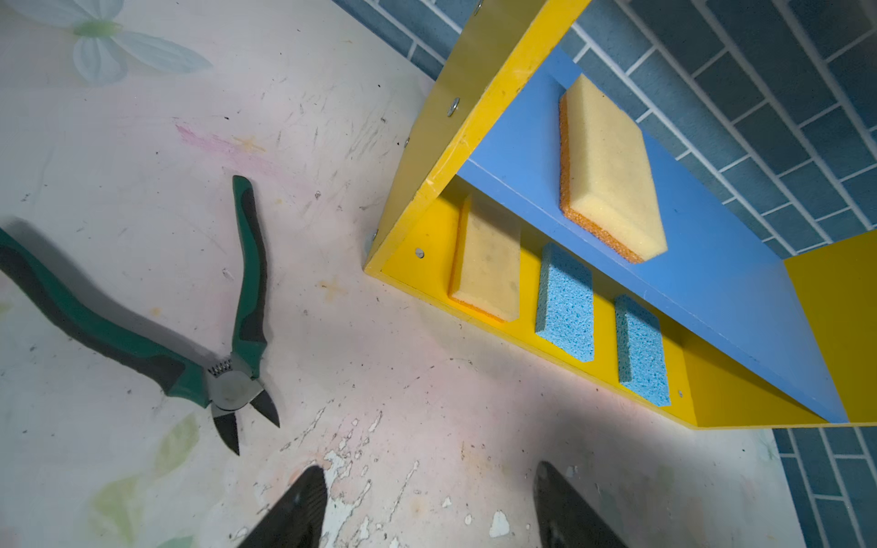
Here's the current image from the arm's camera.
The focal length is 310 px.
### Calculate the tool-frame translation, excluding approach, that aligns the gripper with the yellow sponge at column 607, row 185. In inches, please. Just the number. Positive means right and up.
(+4.2, +2.5)

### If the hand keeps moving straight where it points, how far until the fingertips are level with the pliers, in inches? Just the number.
3.4

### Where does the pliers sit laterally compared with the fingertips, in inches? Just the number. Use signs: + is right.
-4.8

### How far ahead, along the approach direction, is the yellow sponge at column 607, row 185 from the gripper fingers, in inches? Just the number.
4.8

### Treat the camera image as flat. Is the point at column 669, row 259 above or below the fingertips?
above

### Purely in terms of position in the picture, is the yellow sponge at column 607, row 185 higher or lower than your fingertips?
higher

